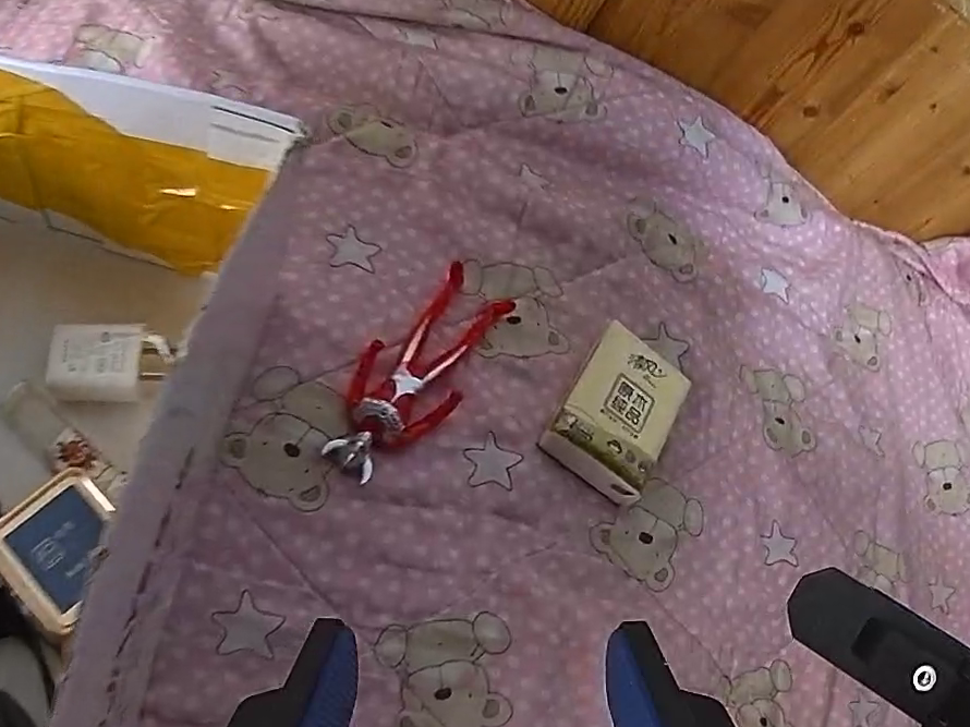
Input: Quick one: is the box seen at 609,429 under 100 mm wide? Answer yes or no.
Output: yes
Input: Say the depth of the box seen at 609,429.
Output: approximately 308 mm
